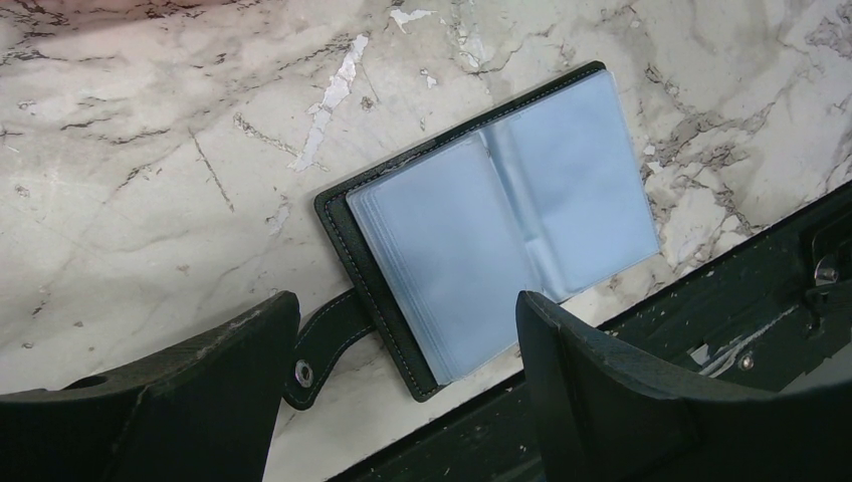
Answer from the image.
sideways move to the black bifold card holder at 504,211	Right: 4.1 centimeters
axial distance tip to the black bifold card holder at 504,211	5.7 centimeters
